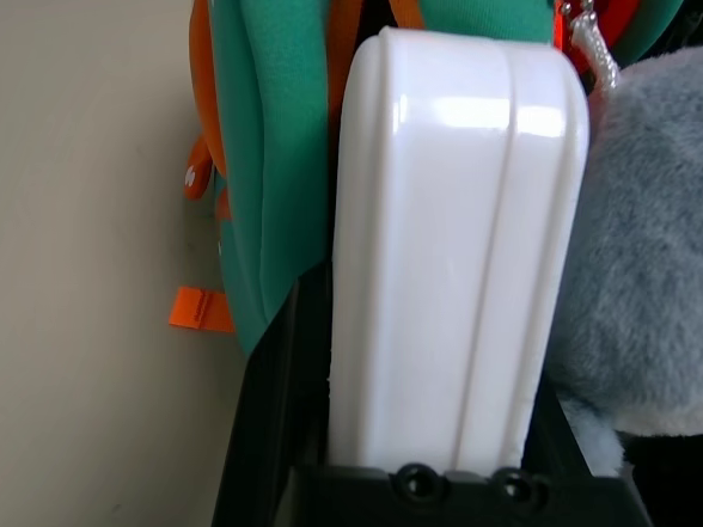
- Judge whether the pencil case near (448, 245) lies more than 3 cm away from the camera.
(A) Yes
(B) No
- A
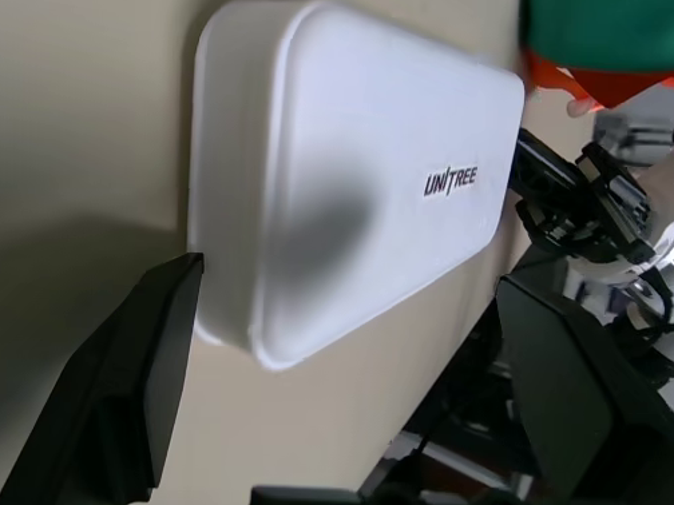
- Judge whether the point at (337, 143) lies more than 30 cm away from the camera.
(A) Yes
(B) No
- B
